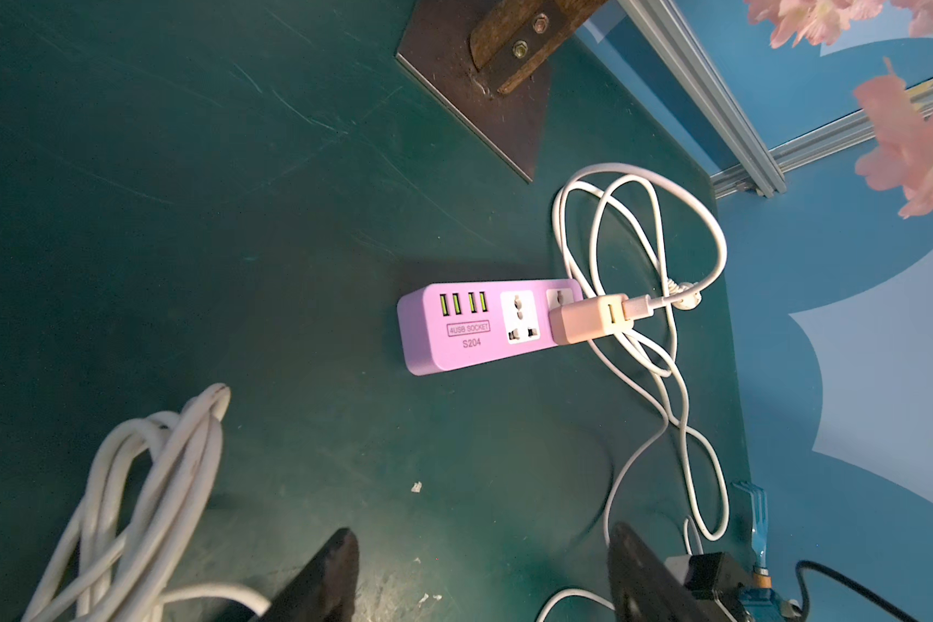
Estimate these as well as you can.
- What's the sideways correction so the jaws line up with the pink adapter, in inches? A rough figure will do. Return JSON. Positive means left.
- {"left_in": -3}
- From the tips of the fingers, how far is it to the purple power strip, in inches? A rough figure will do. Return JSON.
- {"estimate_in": 5}
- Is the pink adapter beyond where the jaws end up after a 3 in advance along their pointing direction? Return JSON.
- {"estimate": true}
